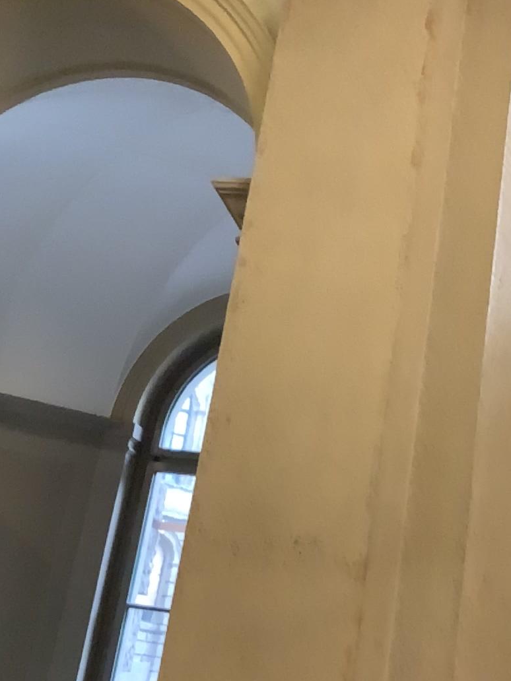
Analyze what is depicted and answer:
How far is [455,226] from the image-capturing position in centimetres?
289

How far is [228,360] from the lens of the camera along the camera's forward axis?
117 inches

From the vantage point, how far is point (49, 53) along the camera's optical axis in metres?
4.33

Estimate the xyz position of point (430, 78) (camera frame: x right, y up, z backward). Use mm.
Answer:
(494, 739, -2952)

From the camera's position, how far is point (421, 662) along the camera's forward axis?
8.49 feet

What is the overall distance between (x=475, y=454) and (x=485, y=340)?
32cm

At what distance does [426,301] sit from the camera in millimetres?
2837

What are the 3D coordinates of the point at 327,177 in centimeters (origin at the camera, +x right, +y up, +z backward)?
(20, 46, -301)

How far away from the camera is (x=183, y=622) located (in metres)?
2.76

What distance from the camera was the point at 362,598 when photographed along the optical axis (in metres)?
2.55

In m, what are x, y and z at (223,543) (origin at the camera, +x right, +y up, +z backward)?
(-0.08, -0.52, -2.76)

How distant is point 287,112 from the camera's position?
3.16m

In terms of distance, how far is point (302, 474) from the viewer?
8.89ft
